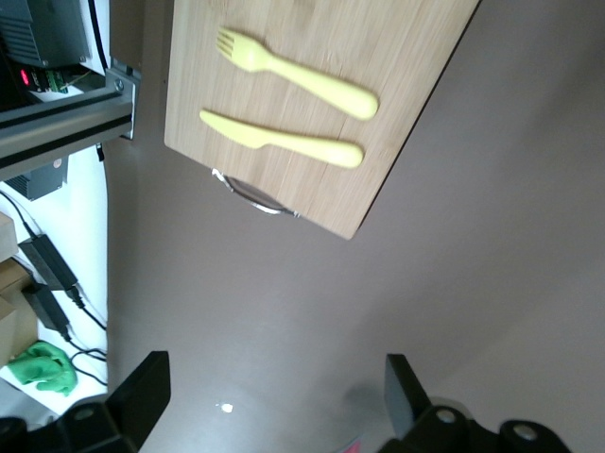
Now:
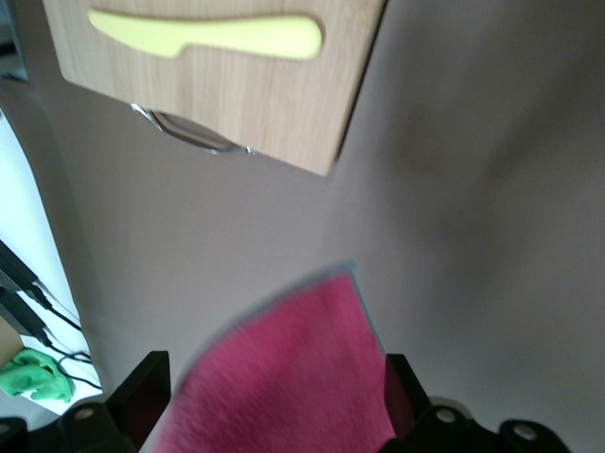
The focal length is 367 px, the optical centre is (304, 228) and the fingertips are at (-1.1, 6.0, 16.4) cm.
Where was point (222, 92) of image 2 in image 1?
[285, 175]
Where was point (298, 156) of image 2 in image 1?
[332, 223]
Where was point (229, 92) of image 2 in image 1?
[290, 176]
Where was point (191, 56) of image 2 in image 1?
[268, 150]
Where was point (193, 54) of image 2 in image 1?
[270, 149]
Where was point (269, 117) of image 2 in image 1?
[316, 196]
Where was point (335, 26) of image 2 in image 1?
[371, 152]
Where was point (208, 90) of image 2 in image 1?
[275, 172]
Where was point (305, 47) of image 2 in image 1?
[350, 161]
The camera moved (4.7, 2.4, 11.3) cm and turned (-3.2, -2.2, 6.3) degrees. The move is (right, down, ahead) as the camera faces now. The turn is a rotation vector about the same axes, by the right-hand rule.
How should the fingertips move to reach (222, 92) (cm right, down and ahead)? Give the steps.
Match in image 1: (285, 175)
Lens distortion: small
With the camera's turn undone = (285, 175) rotated by (3.2, 2.2, -6.3) degrees = (292, 156)
Shift in x = 292 - 222 = 70 px
Pixels from centre = 292 - 304 = -12 px
Depth = (focal length · move right - pixels from centre · move ahead) / shift = (367 · 4.7 - (-12) · 11.3) / 70 = (1724.9 - (-135.6)) / 70 = 1860.5 / 70 = 26.6 cm
Right of the camera = (x - centre x) · depth / focal length = (222 - 304) · 26.6 / 367 = -5.9 cm
Down from the camera = (y - centre y) · depth / focal length = (92 - 228) · 26.6 / 367 = -9.9 cm
Offset = (right, down, depth) - fingertips = (-5.9, -9.9, 26.6) - (-1.1, 6.0, 16.4) = (-4.8, -15.9, 10.2) cm
Between the fingers? no
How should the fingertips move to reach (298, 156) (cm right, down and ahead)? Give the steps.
Match in image 1: (332, 223)
Lens distortion: small
With the camera's turn undone = (332, 223) rotated by (3.2, 2.2, -6.3) degrees = (344, 199)
Shift in x = 344 - 298 = 46 px
Pixels from centre = 344 - 304 = 40 px
Depth = (focal length · move right - pixels from centre · move ahead) / shift = (367 · 4.7 - 40 · 11.3) / 46 = (1724.9 - 452) / 46 = 1272.9 / 46 = 27.7 cm
Right of the camera = (x - centre x) · depth / focal length = (298 - 304) · 27.7 / 367 = -0.5 cm
Down from the camera = (y - centre y) · depth / focal length = (156 - 228) · 27.7 / 367 = -5.4 cm
Offset = (right, down, depth) - fingertips = (-0.5, -5.4, 27.7) - (-1.1, 6.0, 16.4) = (0.6, -11.4, 11.3) cm
Between the fingers? no
